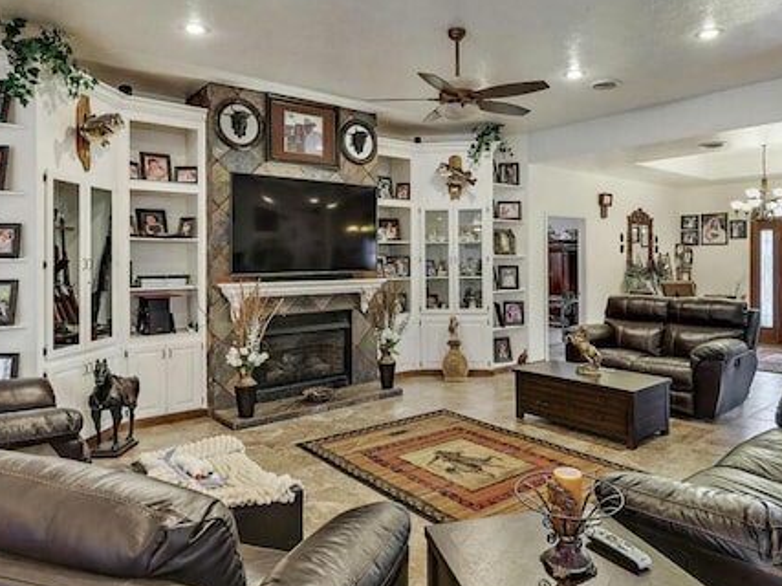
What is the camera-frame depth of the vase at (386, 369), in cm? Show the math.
Opposite edges: (386, 354), (386, 389)
Real span parallel to the image plane: about 36.2 cm
Span in the image = 389 - 354 = 35 px
Focal length: about 570 px
Distance from the camera = focal length * real span / span in the image = 570 * 36.2 / 35 = 589.5 cm
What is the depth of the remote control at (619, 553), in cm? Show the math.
Opposite edges: (586, 532), (650, 568)
Real span parallel to the image plane: about 19.5 cm
Span in the image = sqrt((650 - 586)^2 + (568 - 532)^2) = 73 px
Distance from the camera = focal length * real span / span in the image = 570 * 19.5 / 73 = 152.3 cm
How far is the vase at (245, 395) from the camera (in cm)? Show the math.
Opposite edges: (245, 377), (245, 419)
Real span parallel to the image plane: about 35.7 cm
Span in the image = 419 - 377 = 42 px
Distance from the camera = focal length * real span / span in the image = 570 * 35.7 / 42 = 484.5 cm
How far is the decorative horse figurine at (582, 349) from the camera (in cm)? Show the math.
Opposite edges: (578, 327), (592, 377)
Real span parallel to the image plane: about 41.1 cm
Span in the image = sqrt((592 - 578)^2 + (377 - 327)^2) = 52 px
Distance from the camera = focal length * real span / span in the image = 570 * 41.1 / 52 = 450.5 cm
